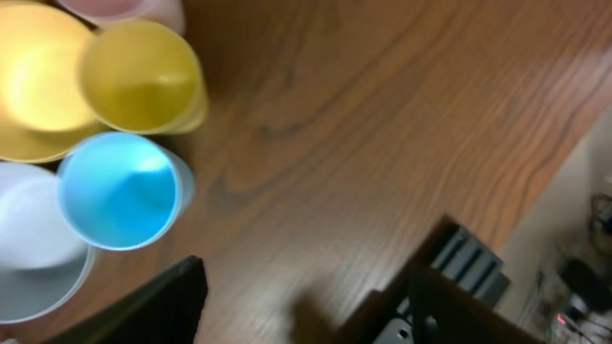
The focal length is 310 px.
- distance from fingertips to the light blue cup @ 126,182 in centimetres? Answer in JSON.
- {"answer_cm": 23.6}
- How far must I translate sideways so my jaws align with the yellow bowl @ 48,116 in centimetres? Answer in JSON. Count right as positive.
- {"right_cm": -22.8}
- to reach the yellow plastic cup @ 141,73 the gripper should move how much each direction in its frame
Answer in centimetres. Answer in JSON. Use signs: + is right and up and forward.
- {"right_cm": -13.3, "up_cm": 3.9, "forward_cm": 18.8}
